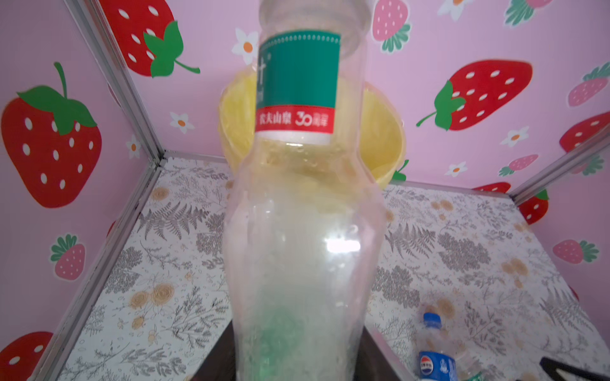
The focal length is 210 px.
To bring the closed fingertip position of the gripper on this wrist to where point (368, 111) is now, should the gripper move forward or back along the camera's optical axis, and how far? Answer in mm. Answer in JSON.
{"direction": "forward", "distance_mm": 282}

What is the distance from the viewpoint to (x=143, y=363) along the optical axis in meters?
0.364

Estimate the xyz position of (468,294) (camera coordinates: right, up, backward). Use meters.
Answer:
(0.413, -0.212, -0.511)

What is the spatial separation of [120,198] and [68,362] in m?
0.317

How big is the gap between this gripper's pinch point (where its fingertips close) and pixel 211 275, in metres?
0.417

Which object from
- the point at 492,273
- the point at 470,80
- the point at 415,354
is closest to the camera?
the point at 415,354

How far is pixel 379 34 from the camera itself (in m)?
0.418

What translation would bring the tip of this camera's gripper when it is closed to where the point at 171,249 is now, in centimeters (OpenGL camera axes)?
(-27.7, -5.1, -38.1)

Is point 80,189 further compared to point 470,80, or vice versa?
point 470,80

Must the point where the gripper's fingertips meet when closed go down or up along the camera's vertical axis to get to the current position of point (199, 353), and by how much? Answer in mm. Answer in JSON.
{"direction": "down", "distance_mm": 205}

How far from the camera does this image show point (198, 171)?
600mm

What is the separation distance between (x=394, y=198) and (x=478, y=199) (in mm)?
301

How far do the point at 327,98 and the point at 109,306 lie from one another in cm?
53.8

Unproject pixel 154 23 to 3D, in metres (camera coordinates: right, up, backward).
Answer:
(-0.273, 0.319, -0.410)

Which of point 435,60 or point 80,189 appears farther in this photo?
point 435,60

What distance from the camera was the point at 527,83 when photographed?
1.564ft

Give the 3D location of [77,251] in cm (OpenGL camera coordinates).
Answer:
(-44.0, -9.6, -42.8)

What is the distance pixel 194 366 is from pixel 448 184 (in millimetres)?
851

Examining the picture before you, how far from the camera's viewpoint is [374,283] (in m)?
0.495

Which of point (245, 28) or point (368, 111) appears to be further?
point (245, 28)

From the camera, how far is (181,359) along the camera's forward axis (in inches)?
14.73

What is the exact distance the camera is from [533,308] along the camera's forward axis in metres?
0.514

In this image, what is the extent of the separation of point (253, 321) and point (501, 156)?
2.816ft

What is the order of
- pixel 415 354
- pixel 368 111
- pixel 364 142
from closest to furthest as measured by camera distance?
pixel 368 111
pixel 364 142
pixel 415 354

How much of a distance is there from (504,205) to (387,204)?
42.0 centimetres

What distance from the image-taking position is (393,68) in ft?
1.526

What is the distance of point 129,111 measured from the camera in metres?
0.520
